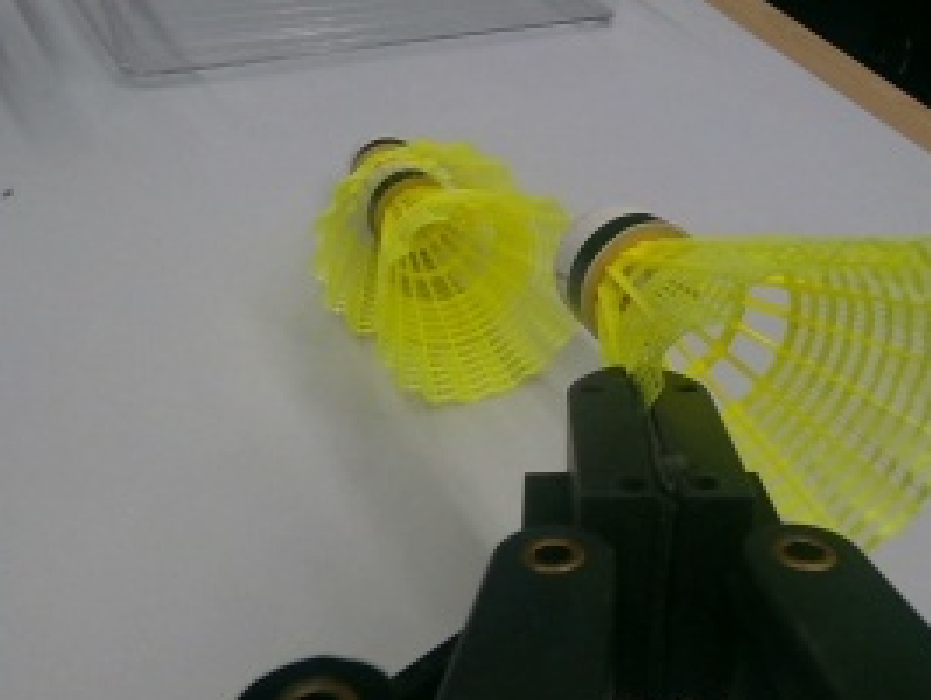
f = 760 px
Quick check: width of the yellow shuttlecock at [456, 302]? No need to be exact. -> around 77 mm
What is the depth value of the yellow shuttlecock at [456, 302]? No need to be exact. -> around 238 mm
